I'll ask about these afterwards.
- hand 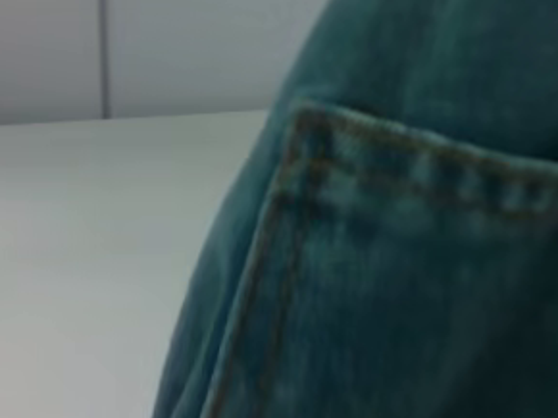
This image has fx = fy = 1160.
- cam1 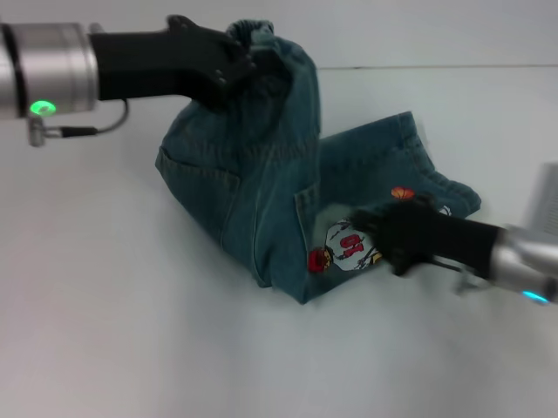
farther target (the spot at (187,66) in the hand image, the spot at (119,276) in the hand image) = spot at (187,66) in the hand image
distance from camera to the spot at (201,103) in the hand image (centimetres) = 79
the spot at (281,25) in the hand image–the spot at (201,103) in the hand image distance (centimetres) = 8
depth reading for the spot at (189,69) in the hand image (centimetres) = 78
